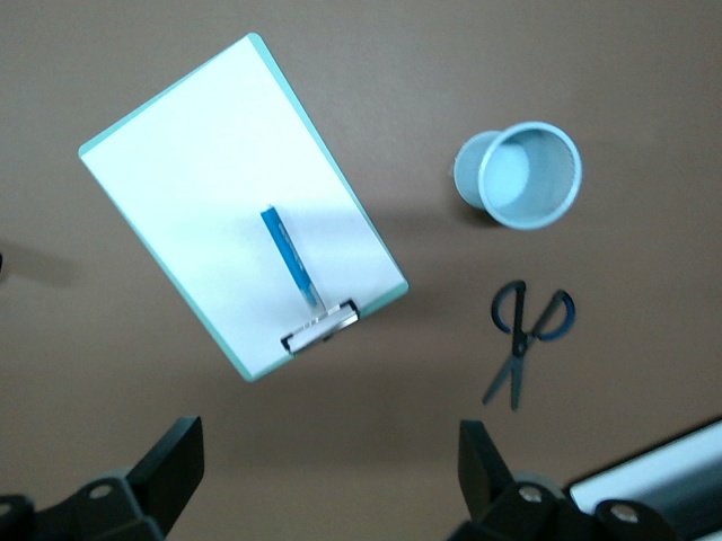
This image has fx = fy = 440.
**Say the depth of the cup. Report lengths in centimeters. No need to be exact.**
46 cm.

**Would the clipboard go between two walls 10 cm apart?**
No.

**Where along the depth axis is the blue marker at (272, 220), counting from the camera, in centimeters? No need to be exact.**
46 cm.

